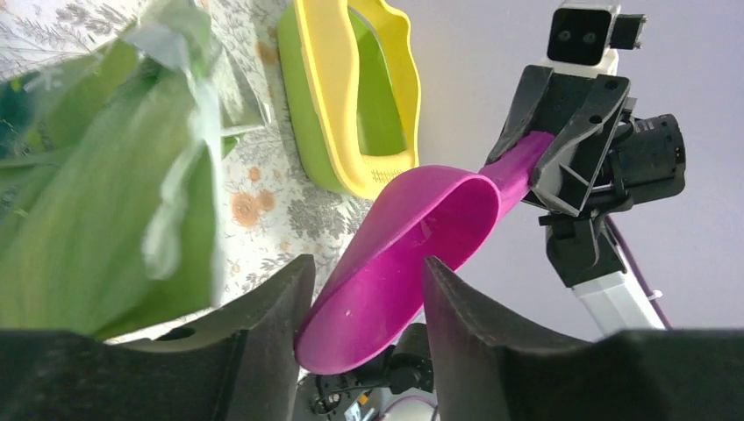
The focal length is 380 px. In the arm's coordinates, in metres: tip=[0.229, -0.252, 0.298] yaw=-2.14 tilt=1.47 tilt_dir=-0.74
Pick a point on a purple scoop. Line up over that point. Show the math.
Purple scoop: pixel (354, 331)
Going straight down, the gripper lands at: (49, 335)
Error right in the image ≈ 0.016 m
Error up in the image ≈ -0.022 m
Image right, in the arm's axes = (cos(yaw), sin(yaw)) = (cos(-2.14), sin(-2.14)) = (-0.539, -0.842)
Image up, in the arm's axes = (-sin(yaw), cos(yaw)) = (0.842, -0.539)
Move = error right * image right + error up * image up = 0.016 * (-0.539, -0.842) + (-0.022) * (0.842, -0.539) = (-0.027, -0.002) m
Goal = tip + move = (0.229, -0.252) + (-0.027, -0.002) = (0.202, -0.254) m
Length of the move = sqrt((-0.027)^2 + (-0.002)^2) = 0.027 m
Lined up to begin with (within 0.02 m)? 0.027 >= 0.02, so no
